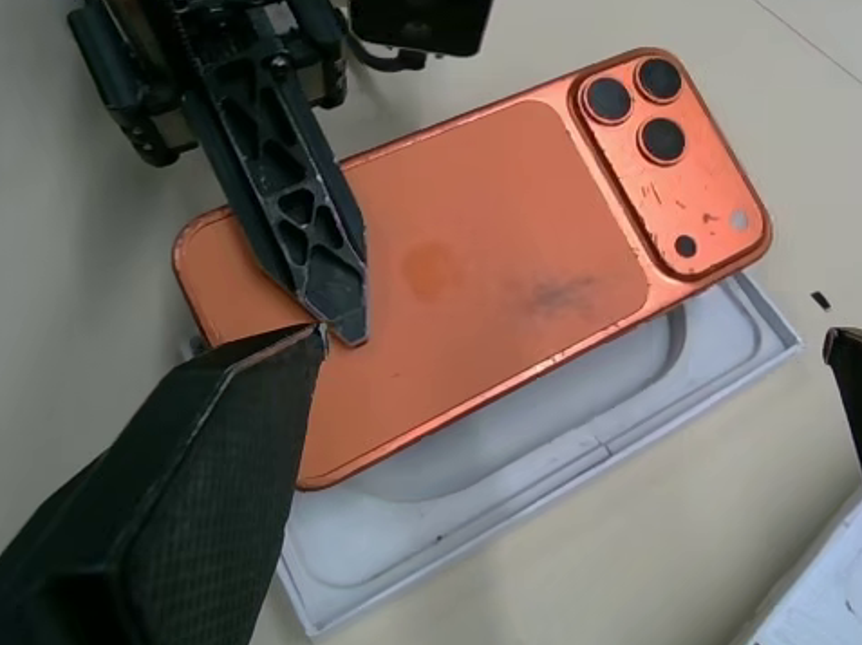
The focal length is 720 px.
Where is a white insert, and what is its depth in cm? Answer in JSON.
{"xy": [369, 535], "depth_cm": 21.1}
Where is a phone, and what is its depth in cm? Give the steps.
Pixel: (559, 214)
Opposite edges: (418, 131), (544, 371)
Span in the image = √((544 − 418)² + (371 − 131)²) = 271 px
Physical span ≈ 7.7 cm
Depth = focal length × physical span ÷ span in the image = 720 × 7.7 ÷ 271 = 20.5 cm
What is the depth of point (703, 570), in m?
0.222
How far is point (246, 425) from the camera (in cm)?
7.5
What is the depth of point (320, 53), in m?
0.192
